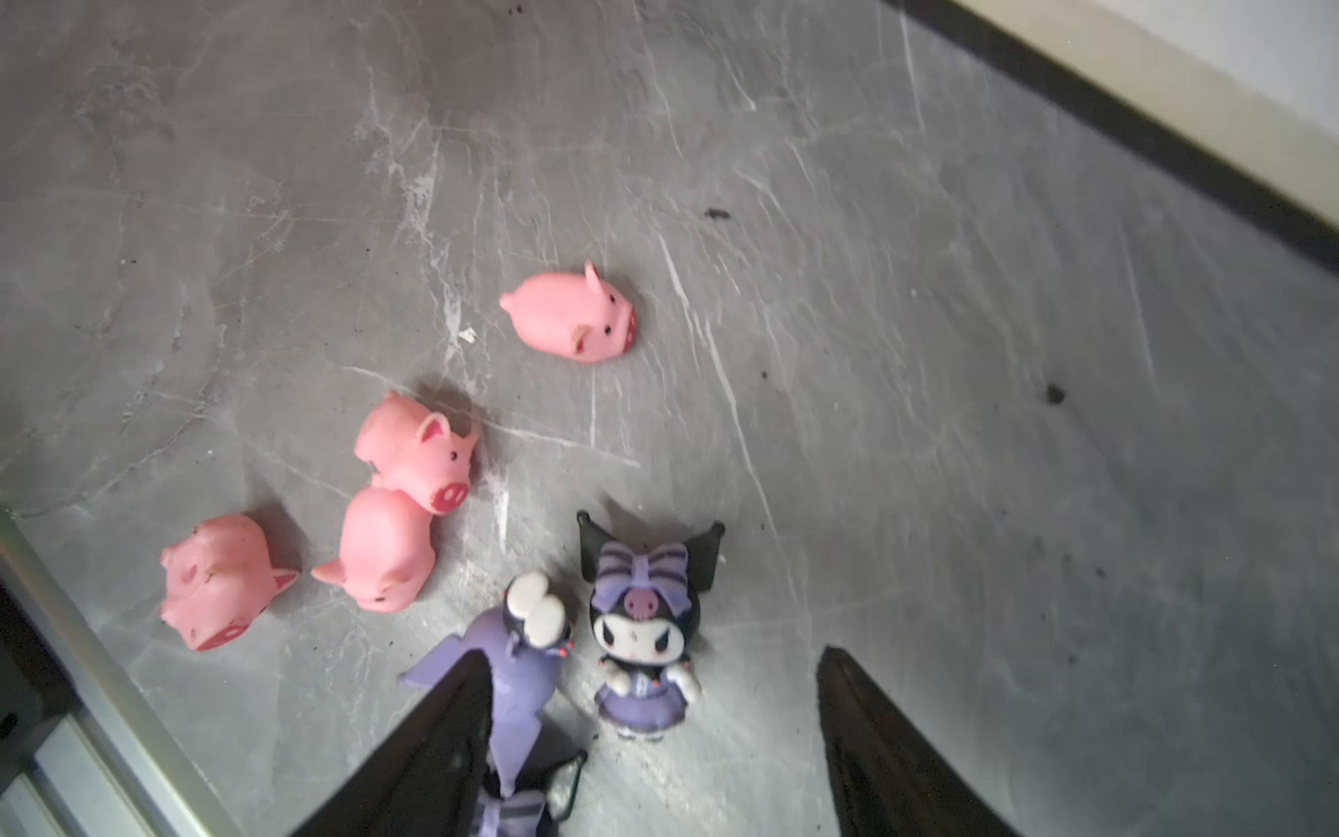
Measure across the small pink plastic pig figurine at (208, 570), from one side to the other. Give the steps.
Physical size ≈ 3.9 cm
Opposite edges: (183, 541), (252, 621)
Apparent size = sqrt((252 - 183)^2 + (621 - 541)^2) = 106 px
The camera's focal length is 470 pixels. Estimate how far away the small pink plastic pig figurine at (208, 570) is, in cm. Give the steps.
Distance from the camera = focal length * physical size / apparent size = 470 * 3.9 / 106 = 17.3 cm
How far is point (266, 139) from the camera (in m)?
0.227
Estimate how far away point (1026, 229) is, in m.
0.183
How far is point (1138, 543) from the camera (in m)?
0.165
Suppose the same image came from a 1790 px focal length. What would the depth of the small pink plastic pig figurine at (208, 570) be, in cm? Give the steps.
Distance from the camera = focal length * physical size / apparent size = 1790 * 3.9 / 106 = 65.9 cm
